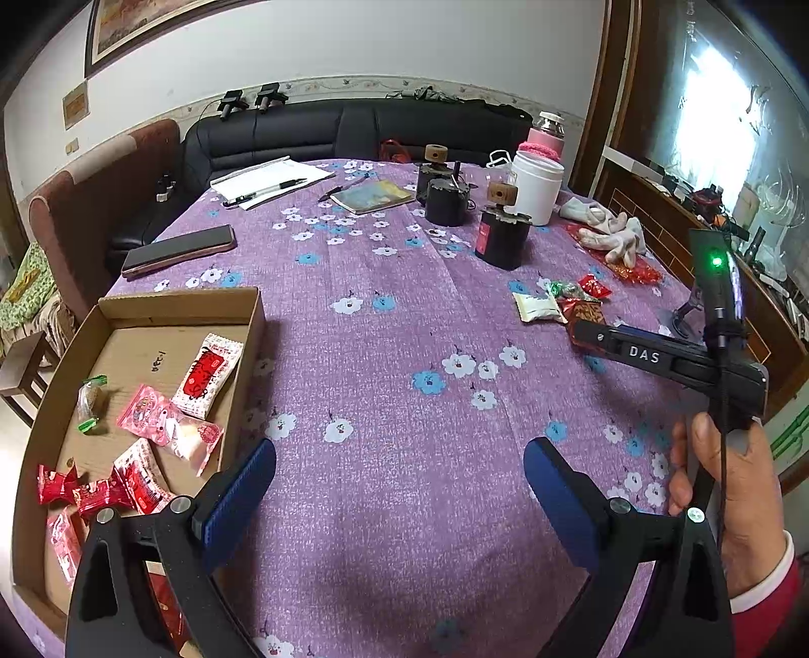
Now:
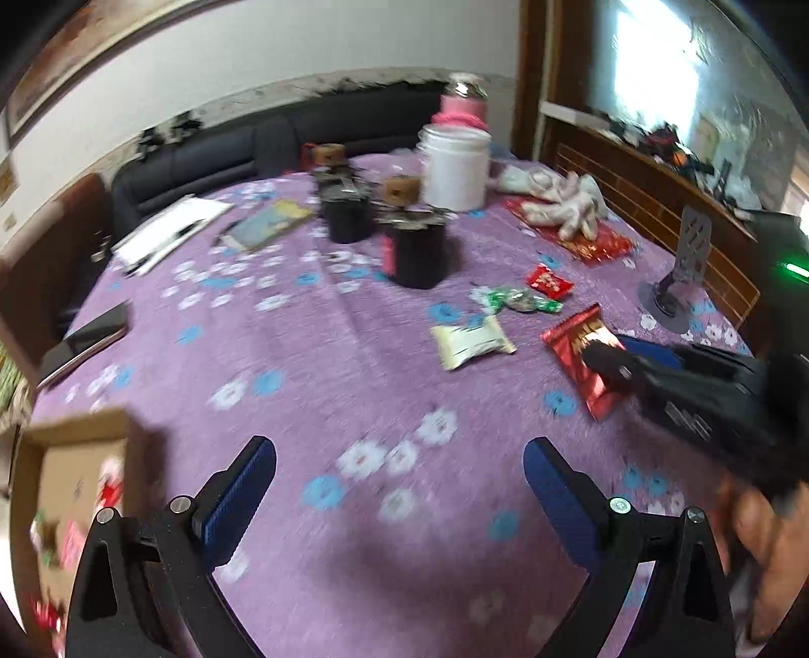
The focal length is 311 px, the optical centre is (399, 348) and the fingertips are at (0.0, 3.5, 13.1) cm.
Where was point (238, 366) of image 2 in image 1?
[355, 287]
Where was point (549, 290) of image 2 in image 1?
[594, 292]
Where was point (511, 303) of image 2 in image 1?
[567, 293]
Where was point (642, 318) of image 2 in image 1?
[660, 327]
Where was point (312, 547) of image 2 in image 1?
[416, 420]
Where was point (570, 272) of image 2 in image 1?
[610, 283]
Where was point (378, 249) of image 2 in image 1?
[469, 235]
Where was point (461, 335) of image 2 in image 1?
[532, 301]
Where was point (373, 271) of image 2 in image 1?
[466, 248]
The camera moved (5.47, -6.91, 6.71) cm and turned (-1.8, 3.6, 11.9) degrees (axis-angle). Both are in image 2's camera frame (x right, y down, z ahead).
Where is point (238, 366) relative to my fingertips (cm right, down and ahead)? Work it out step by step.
Same point in image 1: (355, 287)
Lens distortion: too large to triangulate
Depth ≈ 22.0 cm
Right of the camera ≈ -12.6 cm
Down from the camera ≈ 1.4 cm
Offset = (right, down, depth) - fingertips = (-12.6, 1.4, 22.0) - (0.0, 3.5, 13.1) = (-12.6, -2.1, 8.9) cm
If I closed now, would that point be between the fingertips? no
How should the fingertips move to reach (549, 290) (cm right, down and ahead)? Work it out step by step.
Same point in image 1: (594, 292)
Lens distortion: too large to triangulate
Depth ≈ 26.0 cm
Right of the camera ≈ 13.8 cm
Down from the camera ≈ -5.4 cm
Offset = (right, down, depth) - fingertips = (13.8, -5.4, 26.0) - (0.0, 3.5, 13.1) = (13.8, -8.9, 12.9) cm
If I closed now, would that point be between the fingertips? no
